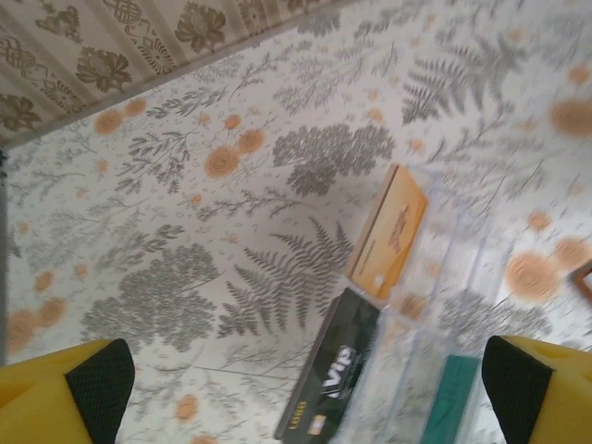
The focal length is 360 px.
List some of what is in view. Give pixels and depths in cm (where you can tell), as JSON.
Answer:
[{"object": "clear tray", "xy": [462, 269]}, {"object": "black card", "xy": [333, 374], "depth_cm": 21.3}, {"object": "teal card", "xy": [458, 400], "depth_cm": 27.0}, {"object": "orange card", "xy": [394, 235], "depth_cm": 24.2}]

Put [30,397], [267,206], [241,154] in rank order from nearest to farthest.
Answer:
1. [30,397]
2. [267,206]
3. [241,154]

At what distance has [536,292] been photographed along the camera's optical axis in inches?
11.91

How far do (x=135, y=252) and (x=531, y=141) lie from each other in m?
0.423

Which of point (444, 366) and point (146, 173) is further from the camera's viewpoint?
point (146, 173)

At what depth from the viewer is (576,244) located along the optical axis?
1.018 ft

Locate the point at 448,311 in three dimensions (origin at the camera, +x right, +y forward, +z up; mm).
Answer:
(129, 310, -77)

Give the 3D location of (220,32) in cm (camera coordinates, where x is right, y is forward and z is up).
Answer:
(-10.6, 48.3, 25.6)

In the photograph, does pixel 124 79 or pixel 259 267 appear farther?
pixel 124 79

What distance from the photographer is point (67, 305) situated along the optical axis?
0.379m

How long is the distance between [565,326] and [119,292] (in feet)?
1.352

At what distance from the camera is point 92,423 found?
7.8 cm

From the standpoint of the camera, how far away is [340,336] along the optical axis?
0.707 feet

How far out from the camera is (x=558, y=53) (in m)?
0.384

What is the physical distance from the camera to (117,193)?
0.421m

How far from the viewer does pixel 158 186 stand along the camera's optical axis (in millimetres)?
415

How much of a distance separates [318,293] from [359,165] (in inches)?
5.53

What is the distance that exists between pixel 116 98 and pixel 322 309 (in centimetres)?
40.0
